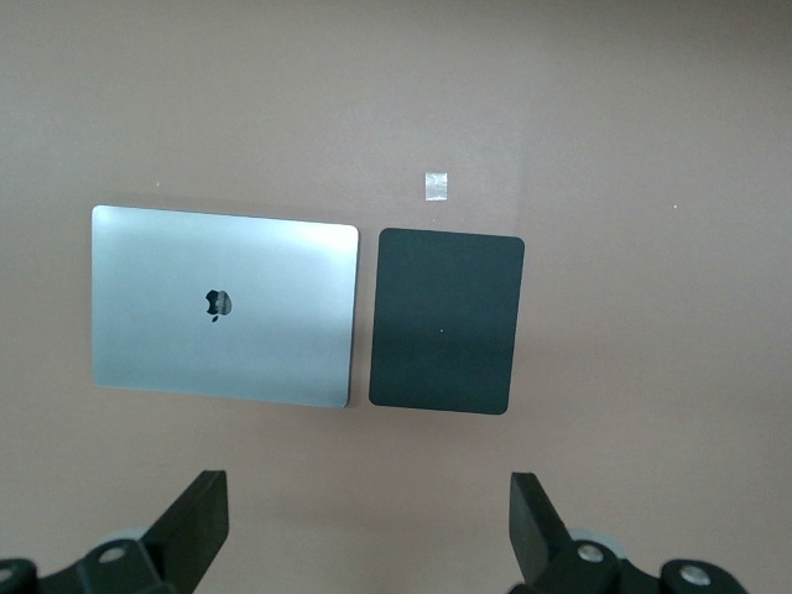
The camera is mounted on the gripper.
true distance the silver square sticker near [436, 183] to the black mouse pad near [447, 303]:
13.5cm
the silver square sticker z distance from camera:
53.0cm
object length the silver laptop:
30.4cm
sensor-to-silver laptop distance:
54.7cm
